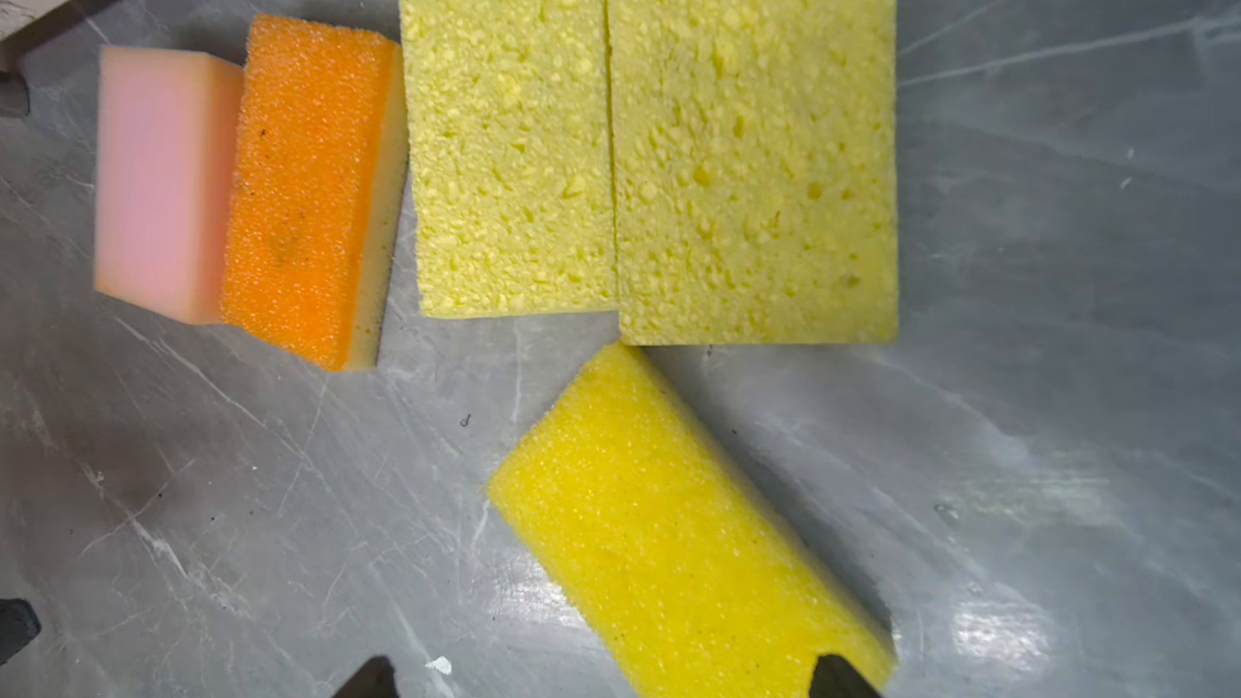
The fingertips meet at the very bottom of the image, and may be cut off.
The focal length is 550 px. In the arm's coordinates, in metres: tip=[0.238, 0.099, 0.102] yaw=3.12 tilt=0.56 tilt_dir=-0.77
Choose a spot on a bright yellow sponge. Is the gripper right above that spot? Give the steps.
Bright yellow sponge: at (690, 577)
Spot straight below the gripper: (704, 526)
Error right in the picture ≈ -0.005 m
Error up in the picture ≈ -0.016 m
Picture right, in the arm's axes = (cos(yaw), sin(yaw)) = (cos(3.12), sin(3.12)) = (-1.000, 0.022)
Picture up, in the arm's axes = (-sin(yaw), cos(yaw)) = (-0.022, -1.000)
Move = error right * picture right + error up * picture up = -0.005 * (-1.000, 0.022) + (-0.016) * (-0.022, -1.000) = (0.005, 0.016) m
Goal = tip + move = (0.238, 0.099) + (0.005, 0.016) = (0.243, 0.115) m
Length of the move = sqrt(0.005^2 + 0.016^2) = 0.017 m
Lined up (within 0.02 m)? 0.017 < 0.02, so yes
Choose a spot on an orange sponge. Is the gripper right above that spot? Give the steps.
Orange sponge: at (323, 125)
Spot straight below the gripper: (704, 526)
Error right in the picture ≈ -0.143 m
Error up in the picture ≈ 0.122 m
Picture right, in the arm's axes = (cos(yaw), sin(yaw)) = (cos(3.12), sin(3.12)) = (-1.000, 0.022)
Picture up, in the arm's axes = (-sin(yaw), cos(yaw)) = (-0.022, -1.000)
Move = error right * picture right + error up * picture up = -0.143 * (-1.000, 0.022) + 0.122 * (-0.022, -1.000) = (0.140, -0.125) m
Goal = tip + move = (0.238, 0.099) + (0.140, -0.125) = (0.378, -0.026) m
Length of the move = sqrt(0.140^2 + (-0.125)^2) = 0.188 m
Lined up (within 0.02 m)? 0.188 >= 0.02, so no
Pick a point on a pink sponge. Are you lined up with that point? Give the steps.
Pink sponge: at (170, 94)
Spot straight below the gripper: (704, 526)
Error right in the picture ≈ -0.213 m
Error up in the picture ≈ 0.138 m
Picture right, in the arm's axes = (cos(yaw), sin(yaw)) = (cos(3.12), sin(3.12)) = (-1.000, 0.022)
Picture up, in the arm's axes = (-sin(yaw), cos(yaw)) = (-0.022, -1.000)
Move = error right * picture right + error up * picture up = -0.213 * (-1.000, 0.022) + 0.138 * (-0.022, -1.000) = (0.210, -0.143) m
Goal = tip + move = (0.238, 0.099) + (0.210, -0.143) = (0.448, -0.044) m
Length of the move = sqrt(0.210^2 + (-0.143)^2) = 0.254 m
Lined up (within 0.02 m)? 0.254 >= 0.02, so no
